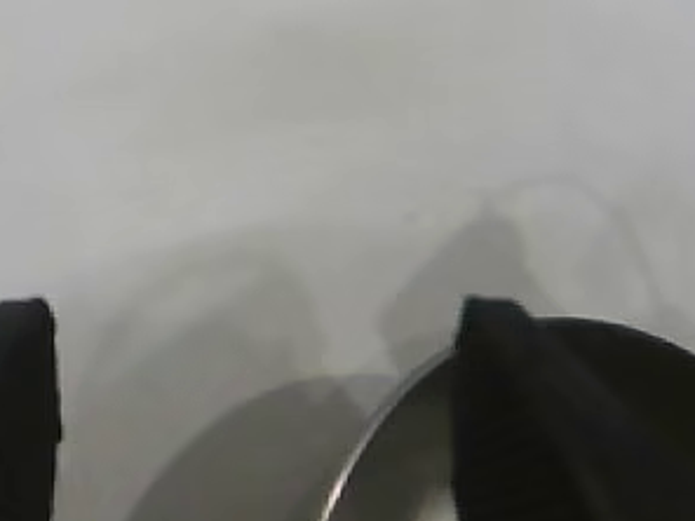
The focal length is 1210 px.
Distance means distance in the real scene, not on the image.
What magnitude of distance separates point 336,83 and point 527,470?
35.0cm

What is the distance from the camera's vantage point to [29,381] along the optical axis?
10.7 centimetres

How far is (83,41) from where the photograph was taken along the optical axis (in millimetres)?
389

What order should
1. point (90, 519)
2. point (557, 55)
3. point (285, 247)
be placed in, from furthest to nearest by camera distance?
1. point (557, 55)
2. point (285, 247)
3. point (90, 519)

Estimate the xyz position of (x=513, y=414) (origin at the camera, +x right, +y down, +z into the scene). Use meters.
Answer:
(0.013, 0.012, 0.104)

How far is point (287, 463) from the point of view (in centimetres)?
37.3

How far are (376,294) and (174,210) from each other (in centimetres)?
7.6

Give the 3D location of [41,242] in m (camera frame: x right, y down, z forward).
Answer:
(-0.090, -0.005, 0.355)

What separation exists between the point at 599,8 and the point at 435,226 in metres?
0.15

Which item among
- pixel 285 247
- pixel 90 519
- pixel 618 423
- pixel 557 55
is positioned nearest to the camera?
pixel 618 423

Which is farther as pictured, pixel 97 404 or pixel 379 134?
pixel 379 134

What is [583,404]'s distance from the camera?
0.332 feet

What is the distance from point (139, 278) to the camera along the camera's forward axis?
368mm

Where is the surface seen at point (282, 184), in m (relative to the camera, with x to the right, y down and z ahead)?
(-0.022, -0.026, 0.411)

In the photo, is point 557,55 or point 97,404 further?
point 557,55

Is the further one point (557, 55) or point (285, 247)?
point (557, 55)

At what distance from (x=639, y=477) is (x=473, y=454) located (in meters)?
0.03

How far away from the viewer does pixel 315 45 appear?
17.44 inches

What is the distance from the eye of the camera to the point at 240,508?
0.36 m

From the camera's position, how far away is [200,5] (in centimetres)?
42.2

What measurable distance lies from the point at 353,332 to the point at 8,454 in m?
0.30

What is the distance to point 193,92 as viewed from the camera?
1.332ft
